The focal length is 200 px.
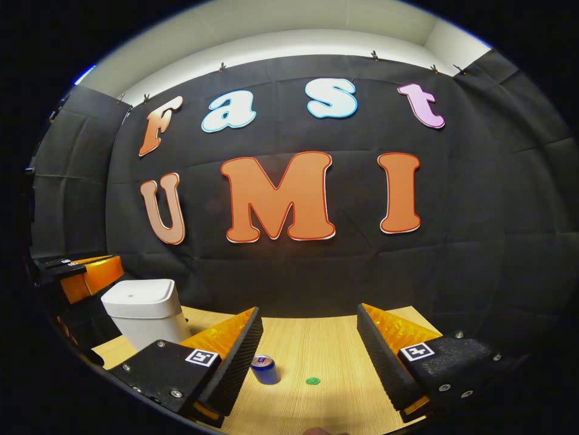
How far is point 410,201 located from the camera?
549mm

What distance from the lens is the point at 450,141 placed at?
0.51 metres

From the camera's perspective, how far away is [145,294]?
33.6 centimetres

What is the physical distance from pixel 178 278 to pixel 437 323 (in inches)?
47.12

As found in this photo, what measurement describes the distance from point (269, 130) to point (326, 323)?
0.81 meters

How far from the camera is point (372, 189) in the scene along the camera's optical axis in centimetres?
56.3

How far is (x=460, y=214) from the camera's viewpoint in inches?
20.59

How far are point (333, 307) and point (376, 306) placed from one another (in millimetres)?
169

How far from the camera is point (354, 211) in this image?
22.58 inches

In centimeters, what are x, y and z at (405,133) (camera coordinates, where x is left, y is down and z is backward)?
(-40.9, -34.6, -53.9)

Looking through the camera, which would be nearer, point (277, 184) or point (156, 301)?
point (156, 301)

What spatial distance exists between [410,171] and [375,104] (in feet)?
1.03

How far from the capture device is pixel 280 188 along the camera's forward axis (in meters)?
0.59

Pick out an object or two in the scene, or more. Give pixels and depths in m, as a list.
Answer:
- desktop (330, 356): 0.414 m

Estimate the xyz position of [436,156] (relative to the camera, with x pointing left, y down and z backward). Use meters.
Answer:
(-0.538, -0.266, -0.528)

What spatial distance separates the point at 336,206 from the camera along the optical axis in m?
0.58

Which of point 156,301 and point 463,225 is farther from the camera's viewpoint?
point 463,225
